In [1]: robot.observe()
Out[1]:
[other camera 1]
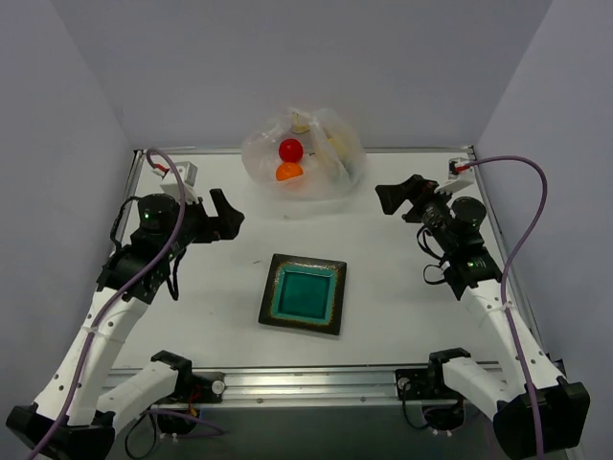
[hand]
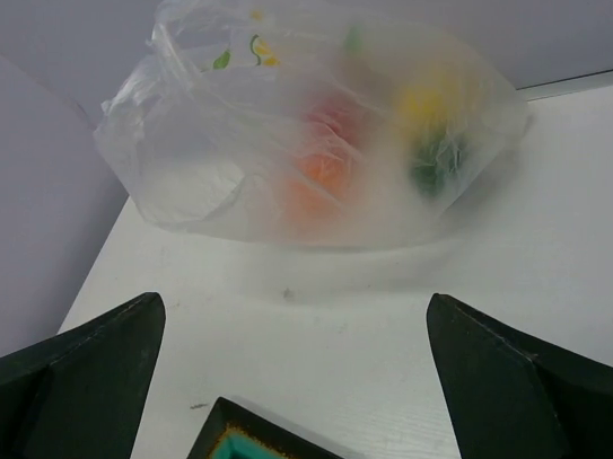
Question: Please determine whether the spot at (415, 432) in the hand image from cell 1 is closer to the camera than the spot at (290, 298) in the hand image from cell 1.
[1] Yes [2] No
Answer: [1] Yes

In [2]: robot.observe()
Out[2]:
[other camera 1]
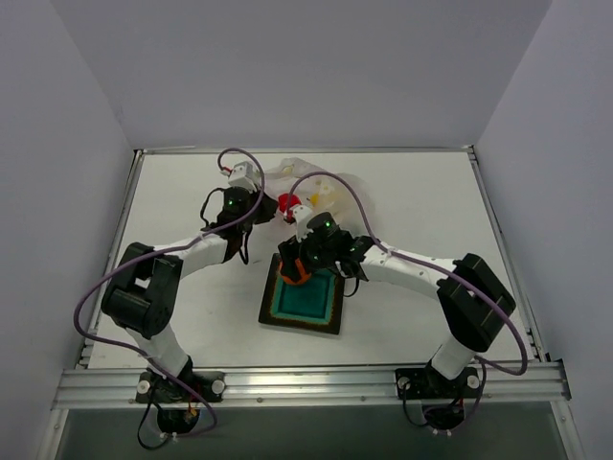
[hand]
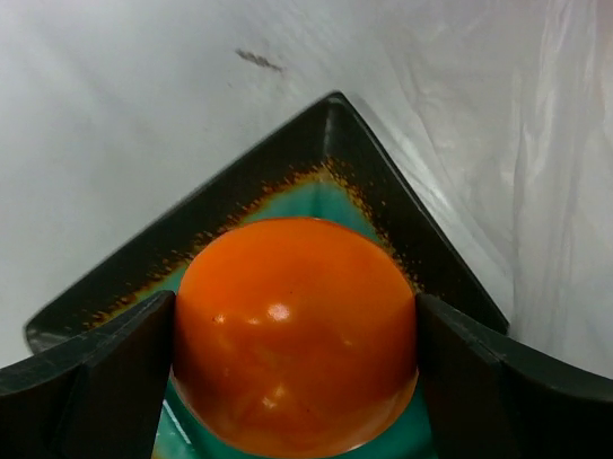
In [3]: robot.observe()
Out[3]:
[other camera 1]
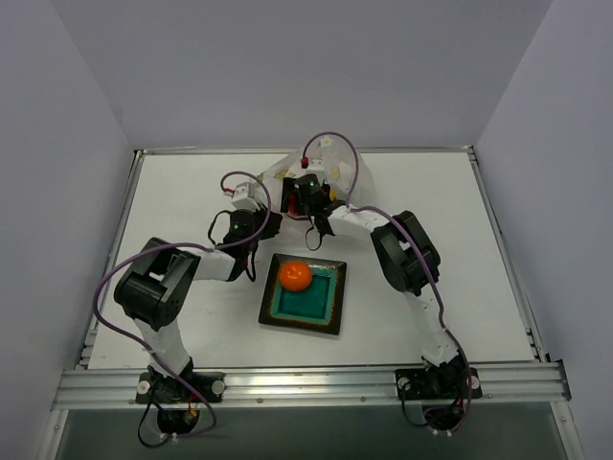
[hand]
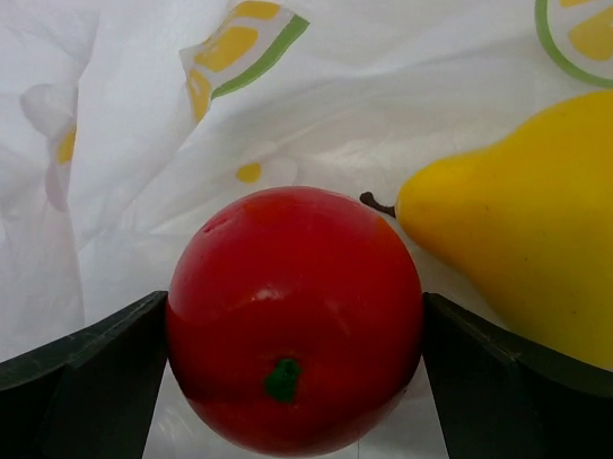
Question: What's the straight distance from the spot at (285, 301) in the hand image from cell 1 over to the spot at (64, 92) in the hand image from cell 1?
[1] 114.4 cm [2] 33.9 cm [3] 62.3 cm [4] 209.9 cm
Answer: [3] 62.3 cm

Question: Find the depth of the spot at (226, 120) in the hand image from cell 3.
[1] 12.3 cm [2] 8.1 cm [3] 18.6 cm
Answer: [3] 18.6 cm

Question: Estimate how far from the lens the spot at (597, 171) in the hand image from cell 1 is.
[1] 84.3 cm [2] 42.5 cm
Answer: [2] 42.5 cm

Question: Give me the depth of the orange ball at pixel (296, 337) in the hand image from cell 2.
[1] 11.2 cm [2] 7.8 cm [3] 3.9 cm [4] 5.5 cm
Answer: [1] 11.2 cm

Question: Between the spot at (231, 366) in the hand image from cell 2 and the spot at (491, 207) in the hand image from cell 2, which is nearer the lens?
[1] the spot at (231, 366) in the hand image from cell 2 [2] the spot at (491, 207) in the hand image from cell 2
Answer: [1] the spot at (231, 366) in the hand image from cell 2

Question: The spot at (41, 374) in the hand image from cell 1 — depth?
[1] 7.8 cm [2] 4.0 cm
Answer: [1] 7.8 cm

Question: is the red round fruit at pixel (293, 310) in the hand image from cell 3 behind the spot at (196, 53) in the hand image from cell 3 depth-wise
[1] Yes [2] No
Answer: [2] No

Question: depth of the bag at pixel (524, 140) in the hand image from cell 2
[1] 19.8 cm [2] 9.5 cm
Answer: [1] 19.8 cm

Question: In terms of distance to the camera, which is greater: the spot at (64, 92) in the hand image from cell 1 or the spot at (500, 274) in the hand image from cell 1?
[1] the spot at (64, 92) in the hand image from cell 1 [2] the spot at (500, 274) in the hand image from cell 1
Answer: [1] the spot at (64, 92) in the hand image from cell 1

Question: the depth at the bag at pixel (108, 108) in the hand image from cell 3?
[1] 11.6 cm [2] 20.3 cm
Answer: [2] 20.3 cm

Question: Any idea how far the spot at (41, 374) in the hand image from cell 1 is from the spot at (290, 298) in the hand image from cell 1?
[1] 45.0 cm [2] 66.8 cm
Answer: [1] 45.0 cm

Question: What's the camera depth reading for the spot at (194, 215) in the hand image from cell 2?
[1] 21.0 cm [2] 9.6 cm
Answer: [1] 21.0 cm

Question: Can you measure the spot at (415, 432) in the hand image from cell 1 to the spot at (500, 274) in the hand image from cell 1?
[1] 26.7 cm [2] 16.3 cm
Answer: [2] 16.3 cm

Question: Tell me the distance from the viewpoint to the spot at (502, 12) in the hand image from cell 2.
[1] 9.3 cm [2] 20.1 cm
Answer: [2] 20.1 cm

